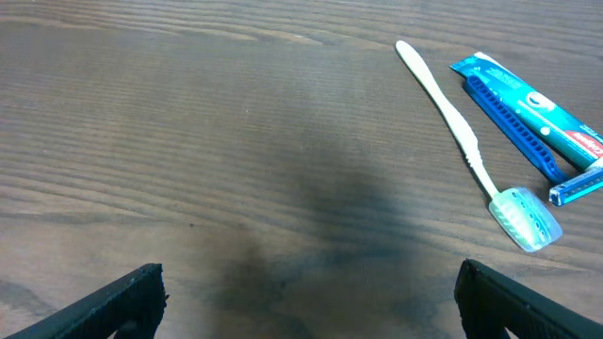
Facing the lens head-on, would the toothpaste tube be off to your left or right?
left
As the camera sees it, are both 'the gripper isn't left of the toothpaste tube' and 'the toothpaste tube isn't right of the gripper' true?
no
